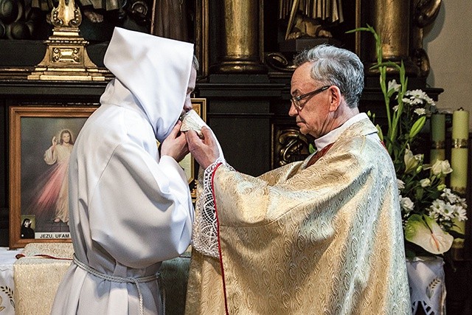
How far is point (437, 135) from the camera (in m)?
5.02
